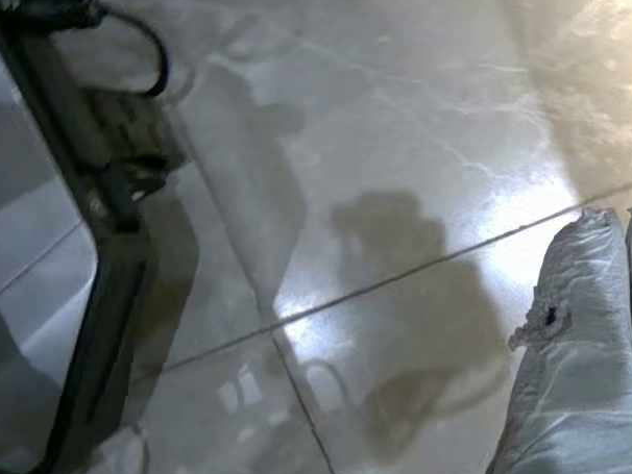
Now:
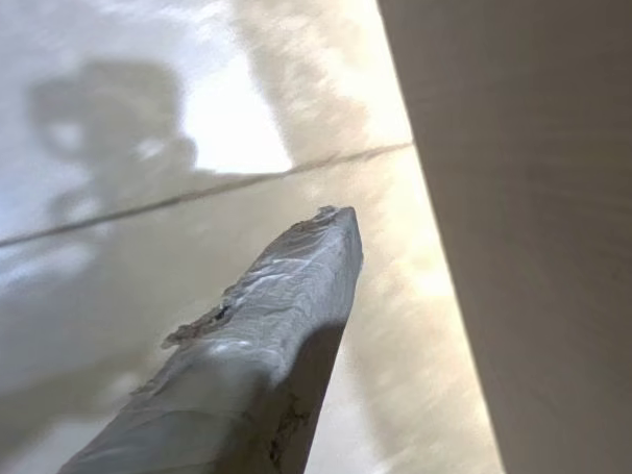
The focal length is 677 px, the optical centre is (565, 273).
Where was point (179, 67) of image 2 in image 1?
[509, 142]
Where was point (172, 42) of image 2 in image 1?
[503, 126]
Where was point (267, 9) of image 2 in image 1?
[558, 93]
